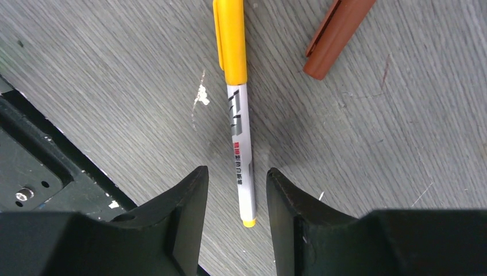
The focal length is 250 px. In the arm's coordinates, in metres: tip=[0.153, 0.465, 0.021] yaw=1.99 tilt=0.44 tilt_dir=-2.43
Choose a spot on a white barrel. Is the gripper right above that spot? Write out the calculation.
White barrel: pixel (241, 149)
Where the gripper would land: (235, 171)
Gap right in the image ≈ 0.005 m
Gap up in the image ≈ 0.015 m
Image right, in the arm's axes = (cos(yaw), sin(yaw)) = (cos(1.99), sin(1.99)) = (-0.407, 0.913)
Image up, in the arm's axes = (-sin(yaw), cos(yaw)) = (-0.913, -0.407)
Move = gap right × image right + gap up × image up = 0.005 × (-0.407, 0.913) + 0.015 × (-0.913, -0.407) = (-0.016, -0.002) m
New position = tip + move = (0.153, 0.465) + (-0.016, -0.002) = (0.137, 0.463) m
Distance to move = √((-0.016)² + (-0.002)²) = 0.016 m
Lined up (within 0.02 m)? 0.016 < 0.02, so yes
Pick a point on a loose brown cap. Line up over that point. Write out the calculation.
Loose brown cap: pixel (336, 37)
Where the gripper would land: (235, 171)
Gap right in the image ≈ 0.046 m
Gap up in the image ≈ 0.076 m
Image right, in the arm's axes = (cos(yaw), sin(yaw)) = (cos(1.99), sin(1.99)) = (-0.407, 0.913)
Image up, in the arm's axes = (-sin(yaw), cos(yaw)) = (-0.913, -0.407)
Move = gap right × image right + gap up × image up = 0.046 × (-0.407, 0.913) + 0.076 × (-0.913, -0.407) = (-0.088, 0.011) m
New position = tip + move = (0.153, 0.465) + (-0.088, 0.011) = (0.065, 0.476) m
Distance to move = √((-0.088)² + 0.011²) = 0.089 m
Lined up to begin with (within 0.02 m)? 0.089 ≥ 0.02, so no
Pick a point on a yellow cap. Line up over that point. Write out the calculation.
Yellow cap: pixel (231, 40)
Where the gripper would land: (235, 171)
Gap right in the image ≈ 0.000 m
Gap up in the image ≈ 0.073 m
Image right, in the arm's axes = (cos(yaw), sin(yaw)) = (cos(1.99), sin(1.99)) = (-0.407, 0.913)
Image up, in the arm's axes = (-sin(yaw), cos(yaw)) = (-0.913, -0.407)
Move = gap right × image right + gap up × image up = 0.000 × (-0.407, 0.913) + 0.073 × (-0.913, -0.407) = (-0.067, -0.030) m
New position = tip + move = (0.153, 0.465) + (-0.067, -0.030) = (0.086, 0.435) m
Distance to move = √((-0.067)² + (-0.030)²) = 0.073 m
Lined up to begin with (within 0.02 m)? 0.073 ≥ 0.02, so no
